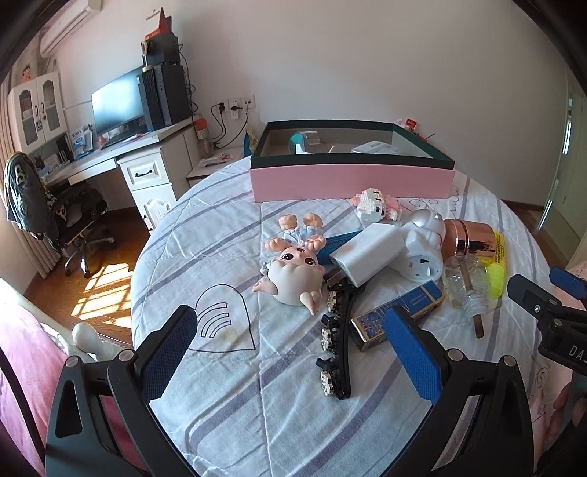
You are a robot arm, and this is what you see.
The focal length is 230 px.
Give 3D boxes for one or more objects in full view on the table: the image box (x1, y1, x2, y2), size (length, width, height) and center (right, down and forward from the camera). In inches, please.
white plastic device: [329, 223, 405, 287], [2.0, 1.2, 1.6], [2.2, 0.6, 6.5] in

